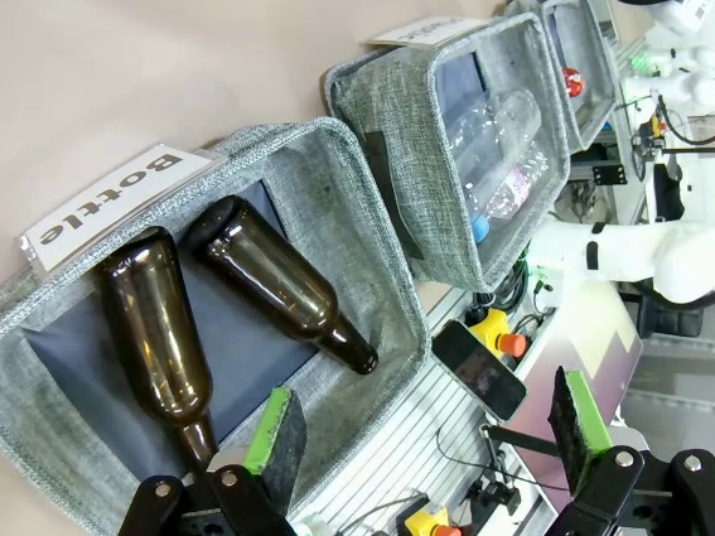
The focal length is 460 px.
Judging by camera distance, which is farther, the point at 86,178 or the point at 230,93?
the point at 230,93

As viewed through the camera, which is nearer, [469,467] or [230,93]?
[230,93]

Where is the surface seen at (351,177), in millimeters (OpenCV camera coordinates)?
(-4, -65, 321)

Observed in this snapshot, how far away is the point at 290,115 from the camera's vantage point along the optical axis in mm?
364

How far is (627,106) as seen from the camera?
4.951 feet

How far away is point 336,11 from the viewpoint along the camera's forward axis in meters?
0.386

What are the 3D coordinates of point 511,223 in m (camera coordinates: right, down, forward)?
(0.174, -0.050, 0.496)

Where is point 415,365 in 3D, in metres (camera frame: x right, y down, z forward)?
(0.049, 0.082, 0.377)

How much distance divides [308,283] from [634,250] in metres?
0.690

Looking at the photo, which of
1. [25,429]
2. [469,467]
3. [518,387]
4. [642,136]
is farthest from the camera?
[642,136]

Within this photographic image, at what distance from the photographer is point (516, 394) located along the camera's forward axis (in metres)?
0.625

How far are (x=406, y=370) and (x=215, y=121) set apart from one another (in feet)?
0.823

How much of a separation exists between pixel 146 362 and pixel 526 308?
815mm

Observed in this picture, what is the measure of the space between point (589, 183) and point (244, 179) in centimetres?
195.8

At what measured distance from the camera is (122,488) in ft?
0.872

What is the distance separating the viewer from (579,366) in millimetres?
1000

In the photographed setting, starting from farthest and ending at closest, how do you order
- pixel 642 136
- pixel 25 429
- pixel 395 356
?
1. pixel 642 136
2. pixel 395 356
3. pixel 25 429

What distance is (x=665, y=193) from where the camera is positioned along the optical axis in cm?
190.7

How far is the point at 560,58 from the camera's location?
2.359 feet

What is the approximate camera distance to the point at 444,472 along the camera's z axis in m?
0.782

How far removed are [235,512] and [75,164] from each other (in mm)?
259

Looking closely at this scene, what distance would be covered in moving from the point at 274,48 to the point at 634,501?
379mm

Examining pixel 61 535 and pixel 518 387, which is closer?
pixel 61 535
